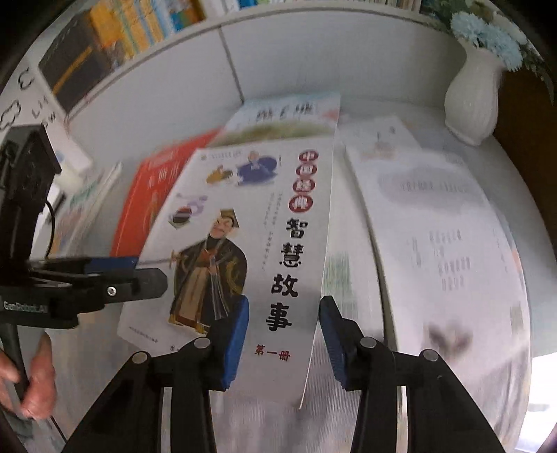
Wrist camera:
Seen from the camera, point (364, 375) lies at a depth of 6.2 cm.
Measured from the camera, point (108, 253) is 20.9 cm away.
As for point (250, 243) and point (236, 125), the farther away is point (236, 125).
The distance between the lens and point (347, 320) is 9.1 cm.
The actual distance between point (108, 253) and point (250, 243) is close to 20.8 cm.
